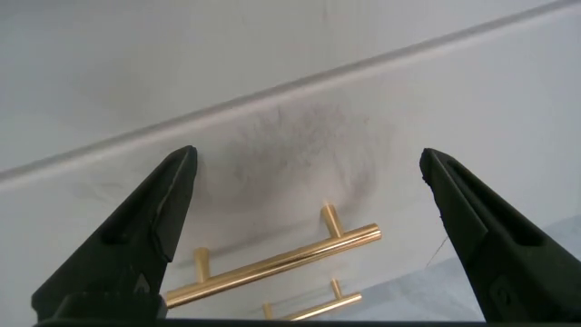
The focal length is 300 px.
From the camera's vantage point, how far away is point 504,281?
7.8 cm

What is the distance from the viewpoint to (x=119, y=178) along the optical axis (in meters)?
0.131

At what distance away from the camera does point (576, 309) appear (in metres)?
0.061

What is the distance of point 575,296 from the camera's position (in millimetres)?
62
